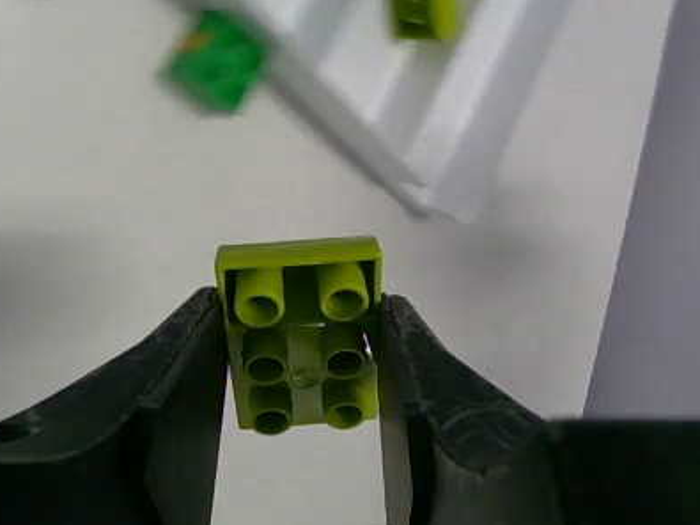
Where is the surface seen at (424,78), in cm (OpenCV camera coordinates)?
(3.9, -9.5, 35.9)

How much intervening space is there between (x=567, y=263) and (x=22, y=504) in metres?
0.606

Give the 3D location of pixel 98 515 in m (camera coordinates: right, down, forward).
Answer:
(-0.024, 0.024, 0.066)

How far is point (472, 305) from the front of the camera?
1.677 ft

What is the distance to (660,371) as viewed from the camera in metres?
0.750

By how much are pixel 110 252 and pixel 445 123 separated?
22.8 centimetres

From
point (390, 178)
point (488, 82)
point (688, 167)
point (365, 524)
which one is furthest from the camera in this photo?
point (688, 167)

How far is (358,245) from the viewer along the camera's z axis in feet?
0.444

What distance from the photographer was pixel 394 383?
0.110 metres

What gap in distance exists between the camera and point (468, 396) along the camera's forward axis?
0.295 feet

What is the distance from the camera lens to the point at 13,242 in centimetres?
25.0

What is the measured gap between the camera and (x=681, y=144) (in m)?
0.710

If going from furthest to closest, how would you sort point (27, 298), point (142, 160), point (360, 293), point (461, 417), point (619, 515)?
point (142, 160), point (27, 298), point (360, 293), point (461, 417), point (619, 515)

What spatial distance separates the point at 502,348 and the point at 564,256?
0.107 meters

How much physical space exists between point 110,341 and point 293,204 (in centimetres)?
11.2

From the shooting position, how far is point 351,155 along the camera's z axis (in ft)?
1.225

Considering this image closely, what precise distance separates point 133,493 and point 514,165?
1.513 feet

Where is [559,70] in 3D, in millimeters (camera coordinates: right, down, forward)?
(157, -145, 521)

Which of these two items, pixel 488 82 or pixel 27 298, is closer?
pixel 27 298

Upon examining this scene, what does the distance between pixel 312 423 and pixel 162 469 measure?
67 millimetres

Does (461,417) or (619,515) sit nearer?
(619,515)

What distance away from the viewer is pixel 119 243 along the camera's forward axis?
0.284 m

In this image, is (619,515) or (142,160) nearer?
(619,515)
